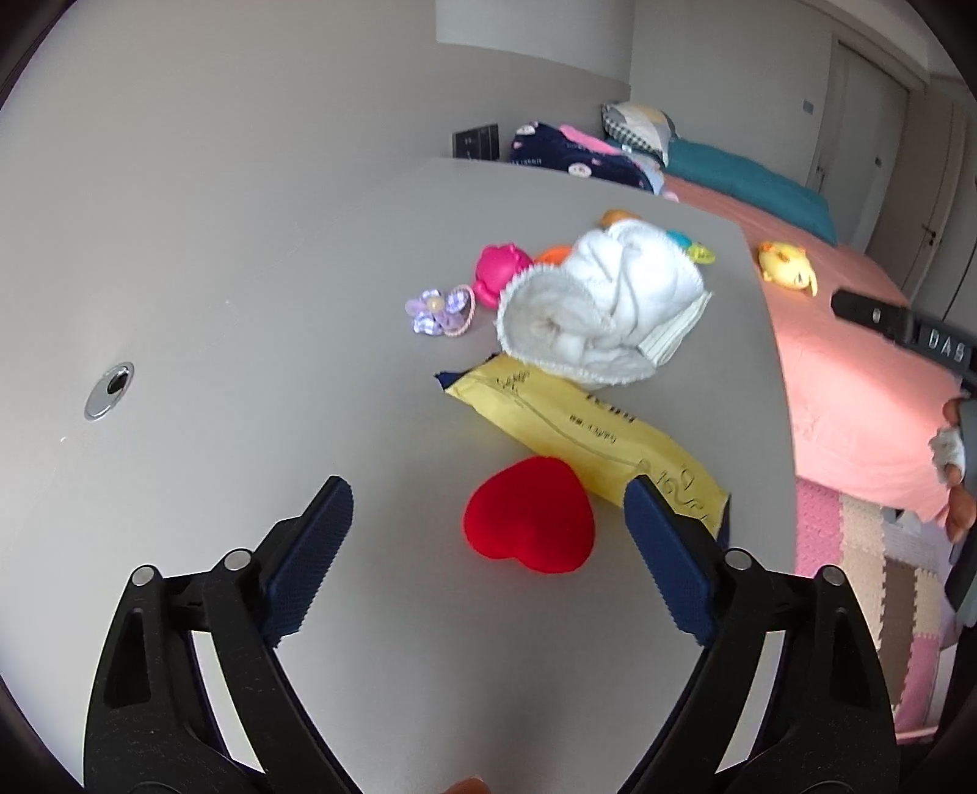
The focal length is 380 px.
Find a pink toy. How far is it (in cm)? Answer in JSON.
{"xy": [500, 263], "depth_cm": 21.4}
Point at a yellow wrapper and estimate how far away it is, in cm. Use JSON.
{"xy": [544, 411], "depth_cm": 15.6}
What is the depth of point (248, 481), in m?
0.15
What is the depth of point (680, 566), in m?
0.07
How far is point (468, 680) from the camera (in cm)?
10.3
